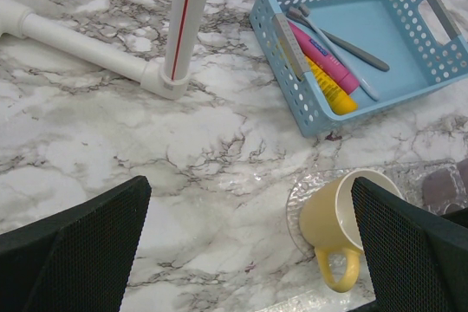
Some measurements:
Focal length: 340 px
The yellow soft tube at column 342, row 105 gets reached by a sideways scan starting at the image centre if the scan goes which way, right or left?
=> right
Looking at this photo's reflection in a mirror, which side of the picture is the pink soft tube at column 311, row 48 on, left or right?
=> left
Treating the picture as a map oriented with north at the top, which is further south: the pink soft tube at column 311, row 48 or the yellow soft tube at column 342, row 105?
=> the yellow soft tube
